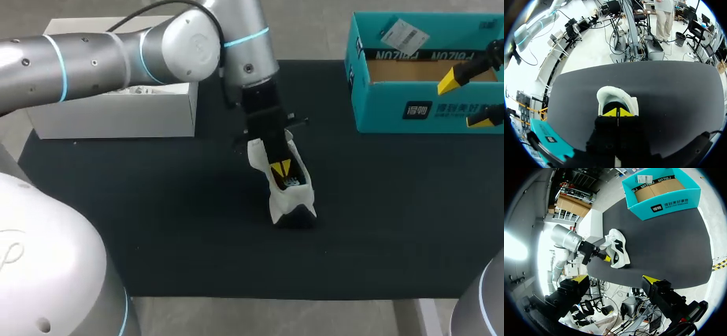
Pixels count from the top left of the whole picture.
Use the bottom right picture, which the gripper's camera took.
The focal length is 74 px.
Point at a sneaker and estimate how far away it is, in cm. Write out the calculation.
Pixel: (620, 252)
Opposite edges: (608, 234), (624, 266)
Apparent size = √((624 - 608)² + (266 - 234)²) = 36 px
Real size ≈ 23.6 cm
Distance from the camera = focal length · real size / apparent size = 74 · 23.6 / 36 = 48.5 cm
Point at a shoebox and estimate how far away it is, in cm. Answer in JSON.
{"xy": [664, 204], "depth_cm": 23.5}
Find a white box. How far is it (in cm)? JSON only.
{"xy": [589, 225], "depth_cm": 60.4}
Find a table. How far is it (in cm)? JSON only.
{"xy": [671, 245], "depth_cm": 29.5}
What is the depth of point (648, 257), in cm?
38.3
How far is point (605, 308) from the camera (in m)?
1.477
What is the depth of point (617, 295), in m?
1.524
